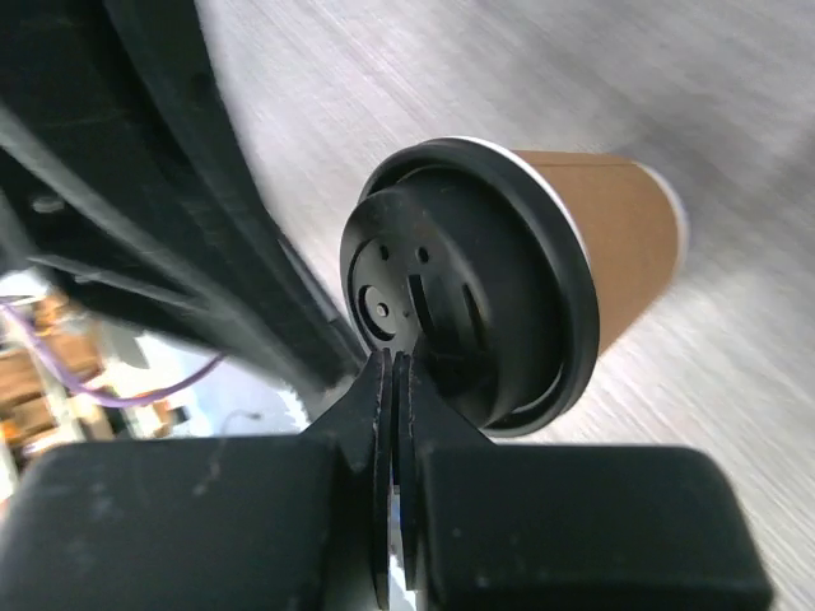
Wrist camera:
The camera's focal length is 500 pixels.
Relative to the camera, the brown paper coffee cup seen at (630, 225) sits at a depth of fourteen centimetres.
